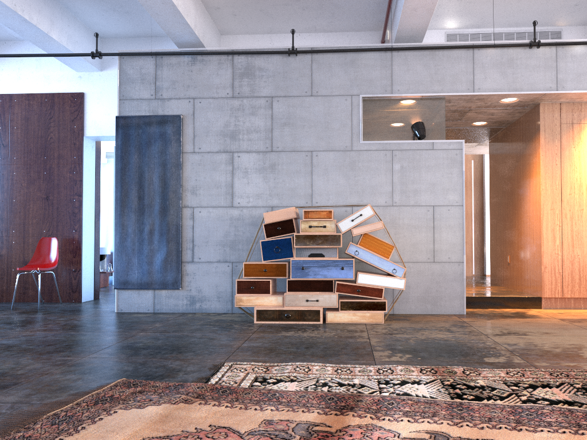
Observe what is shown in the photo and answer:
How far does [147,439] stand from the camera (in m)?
2.18

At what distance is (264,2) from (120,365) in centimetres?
491

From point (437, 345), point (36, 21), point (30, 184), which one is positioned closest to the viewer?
point (437, 345)

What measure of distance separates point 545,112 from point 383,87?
2217mm

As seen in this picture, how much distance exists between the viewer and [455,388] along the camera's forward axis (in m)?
2.95

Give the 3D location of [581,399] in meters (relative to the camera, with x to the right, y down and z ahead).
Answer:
(1.44, 0.91, 2.74)

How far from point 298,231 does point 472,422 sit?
3.77 m

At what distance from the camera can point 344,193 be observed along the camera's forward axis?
632 centimetres

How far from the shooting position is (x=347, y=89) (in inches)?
250

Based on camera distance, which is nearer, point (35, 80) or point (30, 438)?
point (30, 438)

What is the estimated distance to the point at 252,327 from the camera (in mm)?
5254

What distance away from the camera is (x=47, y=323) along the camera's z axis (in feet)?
18.1

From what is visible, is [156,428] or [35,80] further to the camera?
[35,80]

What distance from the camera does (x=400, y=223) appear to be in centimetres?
627

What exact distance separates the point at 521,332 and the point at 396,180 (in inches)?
91.8

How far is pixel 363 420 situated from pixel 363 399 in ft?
0.99

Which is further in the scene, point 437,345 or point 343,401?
point 437,345

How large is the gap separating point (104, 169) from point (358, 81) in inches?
484

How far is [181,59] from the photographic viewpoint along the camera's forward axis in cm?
649

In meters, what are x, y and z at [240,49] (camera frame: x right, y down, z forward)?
(-0.95, -2.31, 6.45)

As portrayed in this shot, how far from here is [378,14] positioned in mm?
6869

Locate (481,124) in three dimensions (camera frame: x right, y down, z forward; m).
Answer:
(2.58, -1.65, 7.87)

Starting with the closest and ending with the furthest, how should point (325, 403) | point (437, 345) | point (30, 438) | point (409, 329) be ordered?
point (30, 438), point (325, 403), point (437, 345), point (409, 329)
